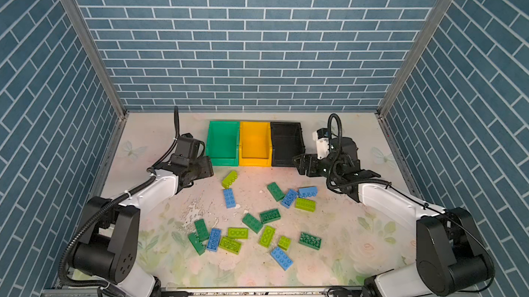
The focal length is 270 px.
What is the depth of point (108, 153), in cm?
114.8
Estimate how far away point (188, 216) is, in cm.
92.0
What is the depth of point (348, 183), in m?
0.672
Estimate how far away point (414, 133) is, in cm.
105.6
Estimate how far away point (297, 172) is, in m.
0.849
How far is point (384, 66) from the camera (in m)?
1.102
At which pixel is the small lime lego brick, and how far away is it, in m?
(285, 242), 0.853 m
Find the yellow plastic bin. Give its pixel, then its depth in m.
(255, 136), 1.129 m
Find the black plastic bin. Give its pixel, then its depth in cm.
(292, 154), 90.5 cm
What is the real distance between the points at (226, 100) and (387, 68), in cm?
67.9
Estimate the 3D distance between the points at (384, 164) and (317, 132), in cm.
41.2
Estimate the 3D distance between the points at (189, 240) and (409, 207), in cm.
62.7
